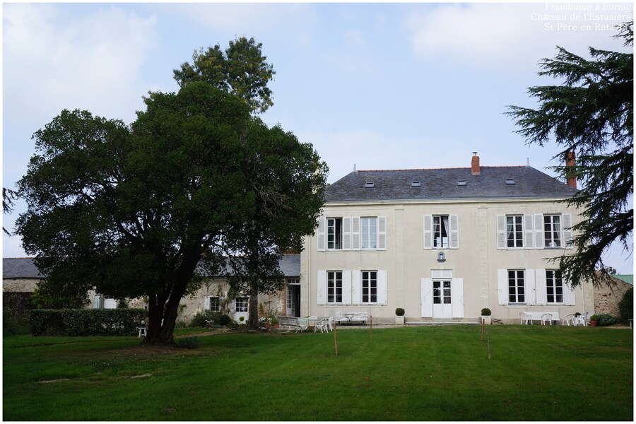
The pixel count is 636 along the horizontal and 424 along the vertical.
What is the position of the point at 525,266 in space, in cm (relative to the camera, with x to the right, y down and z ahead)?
(782, 207, 2312)

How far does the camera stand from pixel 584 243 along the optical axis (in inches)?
531

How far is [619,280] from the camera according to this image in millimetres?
22844

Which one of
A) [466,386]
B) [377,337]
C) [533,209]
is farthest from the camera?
[533,209]

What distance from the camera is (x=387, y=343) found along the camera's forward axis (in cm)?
1499

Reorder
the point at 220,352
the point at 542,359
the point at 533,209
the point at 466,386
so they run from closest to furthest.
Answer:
the point at 466,386 < the point at 542,359 < the point at 220,352 < the point at 533,209

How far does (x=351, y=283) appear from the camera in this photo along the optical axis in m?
24.2

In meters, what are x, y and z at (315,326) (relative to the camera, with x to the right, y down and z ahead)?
(-0.08, 3.81, 20.48)

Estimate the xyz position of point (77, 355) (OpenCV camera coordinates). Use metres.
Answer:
(-5.33, 3.19, 13.59)

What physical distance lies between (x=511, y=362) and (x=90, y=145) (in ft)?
33.1

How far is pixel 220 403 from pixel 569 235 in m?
18.7

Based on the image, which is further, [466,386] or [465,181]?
[465,181]

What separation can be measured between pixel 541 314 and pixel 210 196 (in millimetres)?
14418

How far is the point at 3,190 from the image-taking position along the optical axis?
1076cm

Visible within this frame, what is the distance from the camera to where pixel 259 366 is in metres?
11.2

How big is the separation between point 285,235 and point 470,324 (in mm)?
10258

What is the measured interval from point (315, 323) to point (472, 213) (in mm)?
7761

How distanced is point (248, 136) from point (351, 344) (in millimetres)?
5627

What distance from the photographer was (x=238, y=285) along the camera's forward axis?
58.0ft

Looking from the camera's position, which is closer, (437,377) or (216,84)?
(437,377)

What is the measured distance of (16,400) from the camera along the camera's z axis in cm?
793

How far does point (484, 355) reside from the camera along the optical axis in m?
12.4
